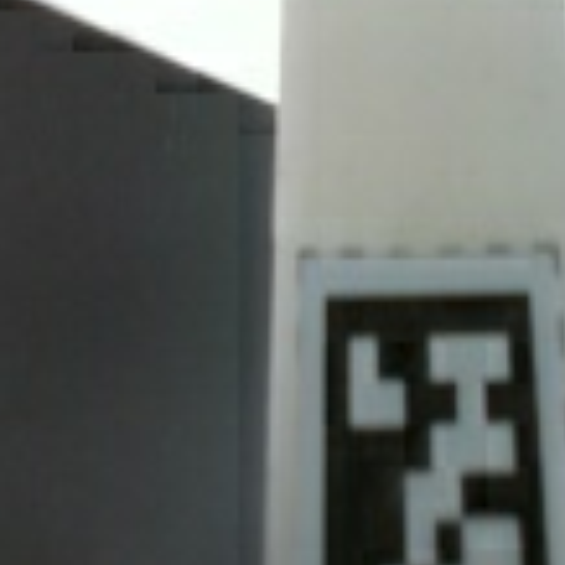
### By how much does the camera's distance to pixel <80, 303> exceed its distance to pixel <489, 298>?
17 centimetres

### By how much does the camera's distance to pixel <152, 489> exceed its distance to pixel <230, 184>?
7 centimetres

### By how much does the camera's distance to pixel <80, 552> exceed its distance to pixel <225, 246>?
9 centimetres

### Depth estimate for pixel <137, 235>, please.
22 centimetres

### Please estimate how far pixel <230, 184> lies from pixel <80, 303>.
5 centimetres

